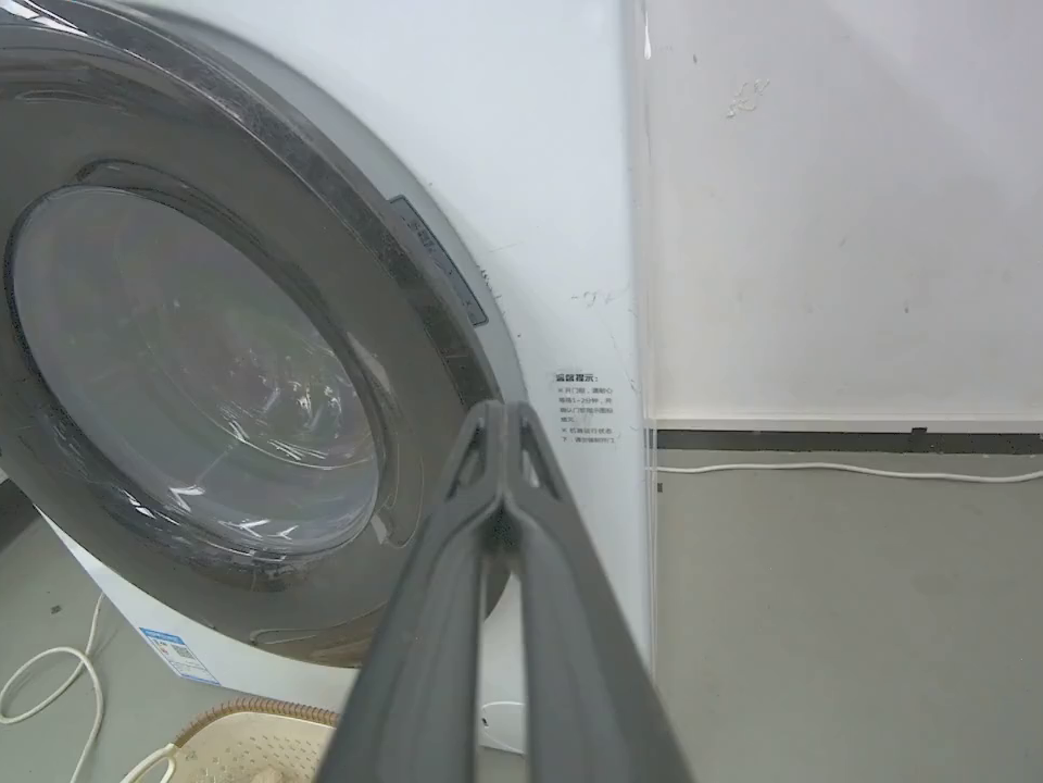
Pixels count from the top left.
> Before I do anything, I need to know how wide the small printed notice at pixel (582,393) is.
3.0 cm
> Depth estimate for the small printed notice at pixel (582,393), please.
28.3 cm
